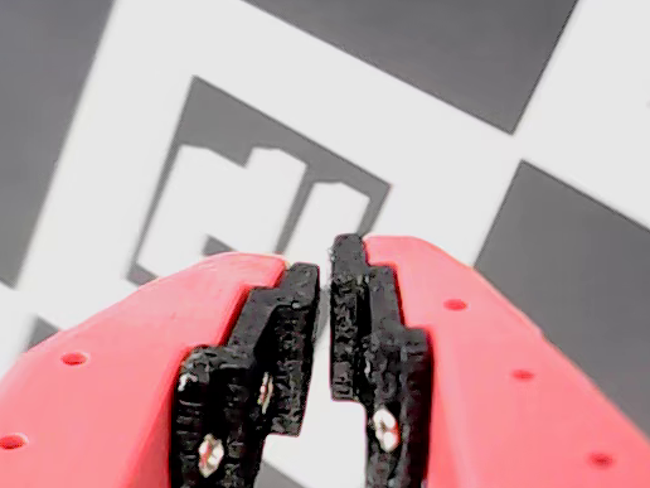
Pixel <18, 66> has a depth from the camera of 14 cm.
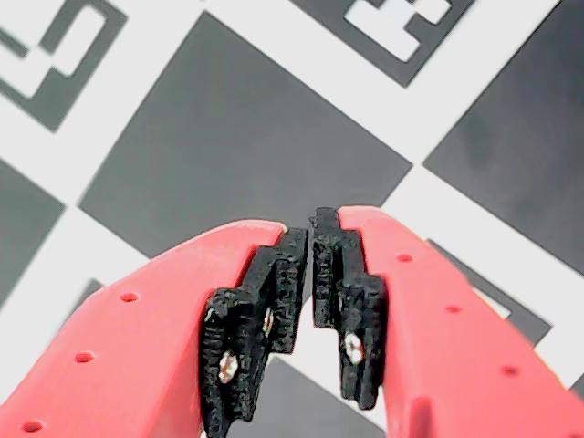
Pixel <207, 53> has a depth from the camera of 16 cm.
